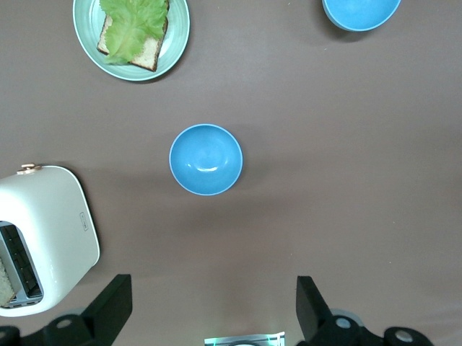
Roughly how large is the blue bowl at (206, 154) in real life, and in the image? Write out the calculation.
True size ≈ 13.5 cm
Edge pixels: (169, 159), (242, 159)
Size in pixels = 242 − 169 = 73 px
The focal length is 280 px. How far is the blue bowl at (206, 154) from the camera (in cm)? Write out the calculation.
Depth = focal length × true size / size in pixels = 280 × 13.5 / 73 = 51.8 cm
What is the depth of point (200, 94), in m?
0.532
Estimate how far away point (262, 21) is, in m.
0.504
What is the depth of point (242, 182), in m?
0.576
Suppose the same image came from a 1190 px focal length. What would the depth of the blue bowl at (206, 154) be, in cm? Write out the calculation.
Depth = focal length × true size / size in pixels = 1190 × 13.5 / 73 = 220.1 cm
